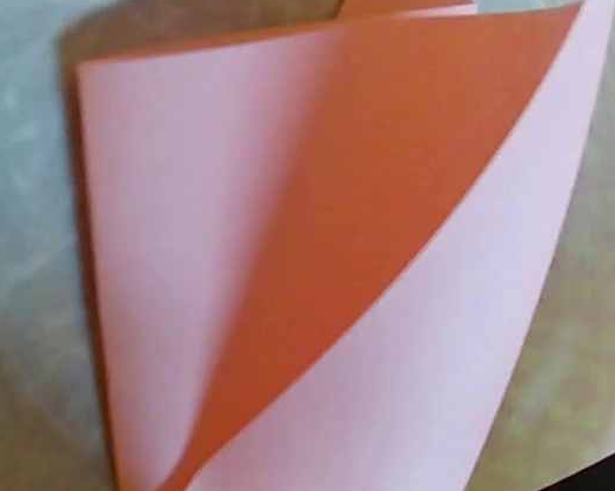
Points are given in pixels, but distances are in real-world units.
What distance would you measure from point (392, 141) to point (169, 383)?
3.8 cm

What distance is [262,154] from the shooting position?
8.7cm

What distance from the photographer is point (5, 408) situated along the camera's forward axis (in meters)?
0.072

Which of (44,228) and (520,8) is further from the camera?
(520,8)

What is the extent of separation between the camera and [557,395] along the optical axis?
0.794 ft

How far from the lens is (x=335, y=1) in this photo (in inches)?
4.08

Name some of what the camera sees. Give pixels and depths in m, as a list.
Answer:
- paper plane [394, 402]: 0.104 m

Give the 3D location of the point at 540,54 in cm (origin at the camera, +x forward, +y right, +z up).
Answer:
(10.2, 3.2, 2.5)

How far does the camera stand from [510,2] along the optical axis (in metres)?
0.156

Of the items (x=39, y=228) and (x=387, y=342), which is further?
(x=387, y=342)

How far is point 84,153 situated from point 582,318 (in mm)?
211

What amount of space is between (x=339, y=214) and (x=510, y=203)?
2.7cm

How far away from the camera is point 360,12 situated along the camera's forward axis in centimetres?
10.4

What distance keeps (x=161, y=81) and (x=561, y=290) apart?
169 mm

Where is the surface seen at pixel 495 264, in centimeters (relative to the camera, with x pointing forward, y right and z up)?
(10.6, 2.6, -0.3)

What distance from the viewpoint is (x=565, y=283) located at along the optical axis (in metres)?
0.219

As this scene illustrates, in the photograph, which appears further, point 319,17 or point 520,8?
point 520,8

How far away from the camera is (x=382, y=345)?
3.94 inches
